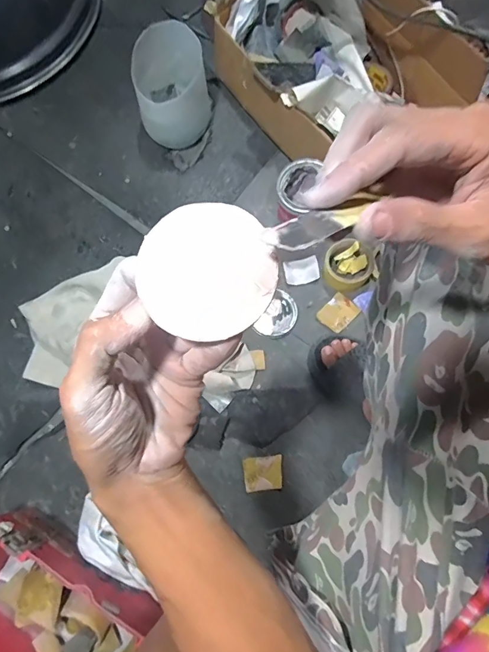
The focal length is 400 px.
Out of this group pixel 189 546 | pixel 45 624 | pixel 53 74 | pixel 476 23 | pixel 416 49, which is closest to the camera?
pixel 189 546

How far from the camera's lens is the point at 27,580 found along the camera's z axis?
0.620 m

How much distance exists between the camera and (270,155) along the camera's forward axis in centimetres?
91.1

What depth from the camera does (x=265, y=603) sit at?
27.3 cm

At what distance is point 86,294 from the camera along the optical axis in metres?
0.756

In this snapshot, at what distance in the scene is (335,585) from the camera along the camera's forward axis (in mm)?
379

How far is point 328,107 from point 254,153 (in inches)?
7.16

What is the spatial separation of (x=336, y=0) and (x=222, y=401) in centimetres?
78.5

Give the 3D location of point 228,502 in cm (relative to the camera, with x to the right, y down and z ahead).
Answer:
(-2.9, 31.9, 71.0)

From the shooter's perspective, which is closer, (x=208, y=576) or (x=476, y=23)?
(x=208, y=576)

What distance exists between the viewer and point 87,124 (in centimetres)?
94.1

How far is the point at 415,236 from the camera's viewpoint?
0.656 ft

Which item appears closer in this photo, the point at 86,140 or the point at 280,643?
the point at 280,643

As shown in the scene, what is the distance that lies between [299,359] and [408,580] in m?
0.483

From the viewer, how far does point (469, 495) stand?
32.1cm

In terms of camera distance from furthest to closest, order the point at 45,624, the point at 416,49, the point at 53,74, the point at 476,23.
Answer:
the point at 53,74, the point at 476,23, the point at 416,49, the point at 45,624

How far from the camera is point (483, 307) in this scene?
325 millimetres

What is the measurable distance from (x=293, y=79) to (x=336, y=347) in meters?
0.498

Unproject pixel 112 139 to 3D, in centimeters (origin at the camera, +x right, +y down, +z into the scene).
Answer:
(-29.9, -42.1, 91.7)

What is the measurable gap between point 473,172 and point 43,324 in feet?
2.476

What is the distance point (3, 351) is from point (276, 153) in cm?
71.0

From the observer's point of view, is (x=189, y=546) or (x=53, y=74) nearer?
(x=189, y=546)

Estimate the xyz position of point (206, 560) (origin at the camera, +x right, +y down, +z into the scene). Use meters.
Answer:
(-0.025, 0.152, 0.253)
